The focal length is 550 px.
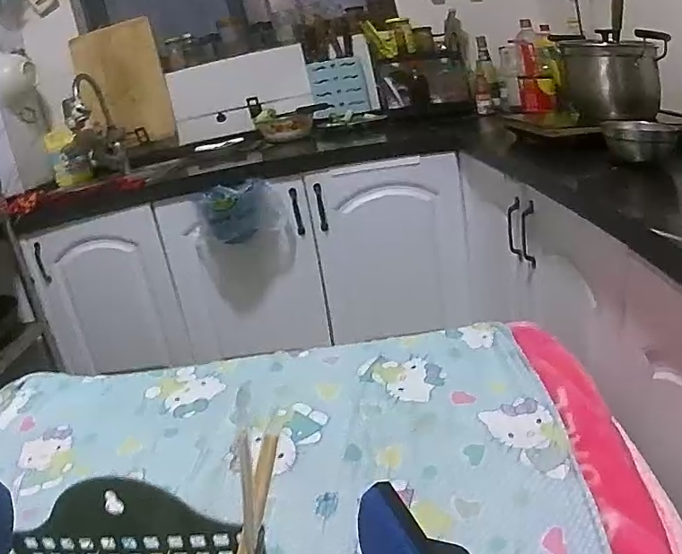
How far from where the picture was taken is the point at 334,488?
18.69 inches

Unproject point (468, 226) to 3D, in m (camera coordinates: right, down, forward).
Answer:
(0.344, -0.137, 1.440)

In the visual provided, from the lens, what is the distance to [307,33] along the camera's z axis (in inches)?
71.29

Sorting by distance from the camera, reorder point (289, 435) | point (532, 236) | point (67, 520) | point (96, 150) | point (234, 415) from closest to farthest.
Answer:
point (67, 520)
point (289, 435)
point (234, 415)
point (532, 236)
point (96, 150)

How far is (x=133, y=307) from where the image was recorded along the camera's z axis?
58.96 inches

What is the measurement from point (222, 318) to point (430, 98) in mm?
981

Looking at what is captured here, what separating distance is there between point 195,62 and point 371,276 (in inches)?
40.40

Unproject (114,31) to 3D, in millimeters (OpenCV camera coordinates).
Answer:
(-741, -904, 1714)

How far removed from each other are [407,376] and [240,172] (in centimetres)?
90.9

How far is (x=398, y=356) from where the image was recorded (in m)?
0.687

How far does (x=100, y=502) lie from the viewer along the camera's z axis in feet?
0.915

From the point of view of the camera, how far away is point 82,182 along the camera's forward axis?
179.5 cm

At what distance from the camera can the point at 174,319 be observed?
151.8 centimetres

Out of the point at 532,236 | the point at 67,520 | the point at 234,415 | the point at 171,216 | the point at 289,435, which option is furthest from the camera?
the point at 171,216

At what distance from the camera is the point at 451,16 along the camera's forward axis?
5.720ft

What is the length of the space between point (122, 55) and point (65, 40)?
0.811 ft

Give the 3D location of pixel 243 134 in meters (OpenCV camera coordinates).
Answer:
(-0.322, -0.507, 1.882)

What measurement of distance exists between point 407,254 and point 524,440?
0.992 meters

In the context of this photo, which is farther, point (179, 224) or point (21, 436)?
point (179, 224)

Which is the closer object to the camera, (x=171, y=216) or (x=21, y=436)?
(x=21, y=436)

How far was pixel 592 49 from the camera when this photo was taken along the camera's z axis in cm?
96.7

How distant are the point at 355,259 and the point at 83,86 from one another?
101.4 cm

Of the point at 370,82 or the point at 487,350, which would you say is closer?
the point at 487,350
